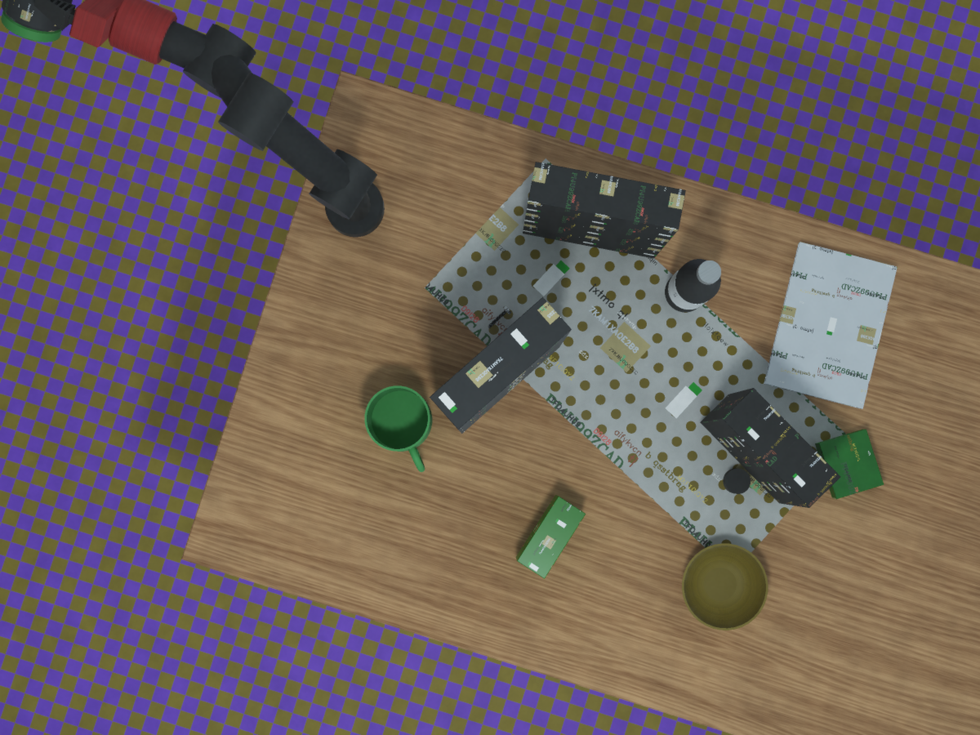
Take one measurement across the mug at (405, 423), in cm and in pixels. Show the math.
Real span ~ 10.0 cm
Edge pixels: (369, 401), (427, 437)
Span in the image = sqrt((427 - 369)**2 + (437 - 401)**2) = 68 px
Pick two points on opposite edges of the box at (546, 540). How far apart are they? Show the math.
Real span ~ 10.6 cm
Edge pixels: (529, 568), (570, 504)
Span in the image = sqrt((570 - 529)**2 + (568 - 504)**2) = 76 px
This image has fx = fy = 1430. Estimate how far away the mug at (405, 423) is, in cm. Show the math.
Depth = focal length * real span / span in the image = 1430 * 10.0 / 68 = 210.3 cm
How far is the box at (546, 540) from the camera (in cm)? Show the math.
Depth = focal length * real span / span in the image = 1430 * 10.6 / 76 = 199.4 cm
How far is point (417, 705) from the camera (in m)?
2.898
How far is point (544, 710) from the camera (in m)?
2.899
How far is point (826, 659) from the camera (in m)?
2.068
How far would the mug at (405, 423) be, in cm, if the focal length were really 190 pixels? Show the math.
Depth = focal length * real span / span in the image = 190 * 10.0 / 68 = 27.9 cm
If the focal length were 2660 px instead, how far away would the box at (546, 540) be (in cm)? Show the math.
Depth = focal length * real span / span in the image = 2660 * 10.6 / 76 = 371.0 cm
